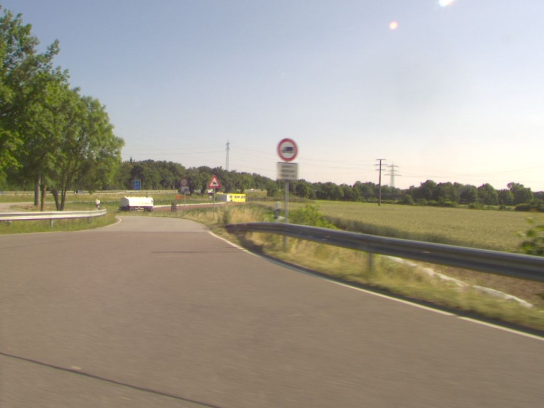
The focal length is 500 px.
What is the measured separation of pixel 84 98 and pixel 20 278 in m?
30.0

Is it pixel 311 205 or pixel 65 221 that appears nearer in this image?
pixel 65 221

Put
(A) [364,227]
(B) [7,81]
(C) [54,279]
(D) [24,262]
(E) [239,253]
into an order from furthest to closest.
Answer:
(A) [364,227] > (B) [7,81] > (E) [239,253] > (D) [24,262] > (C) [54,279]

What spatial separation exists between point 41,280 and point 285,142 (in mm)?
7260

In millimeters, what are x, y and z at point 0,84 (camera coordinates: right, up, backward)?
(-10972, 4652, -18616)

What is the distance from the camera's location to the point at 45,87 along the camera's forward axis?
19549mm

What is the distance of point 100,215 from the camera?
88.3ft

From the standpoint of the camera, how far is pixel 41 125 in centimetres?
2028

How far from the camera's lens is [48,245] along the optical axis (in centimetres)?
1291

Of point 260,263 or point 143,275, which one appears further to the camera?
point 260,263

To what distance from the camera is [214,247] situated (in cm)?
1354

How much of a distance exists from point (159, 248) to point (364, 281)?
6.00 m

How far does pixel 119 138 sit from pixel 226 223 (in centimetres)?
1716

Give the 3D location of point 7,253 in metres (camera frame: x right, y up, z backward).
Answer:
(-6.33, -1.16, -11.16)

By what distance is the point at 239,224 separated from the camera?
1864 cm

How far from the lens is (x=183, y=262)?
10.4 meters

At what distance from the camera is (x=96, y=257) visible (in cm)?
1083

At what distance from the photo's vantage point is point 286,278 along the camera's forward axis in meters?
8.94

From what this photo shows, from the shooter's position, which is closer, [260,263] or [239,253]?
[260,263]

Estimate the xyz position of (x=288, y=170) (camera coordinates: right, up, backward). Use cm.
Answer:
(41, 86, -1333)

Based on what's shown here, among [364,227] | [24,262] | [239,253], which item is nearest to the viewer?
[24,262]

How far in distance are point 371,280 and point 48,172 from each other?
27.3 meters

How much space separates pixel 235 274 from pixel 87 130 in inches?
1042
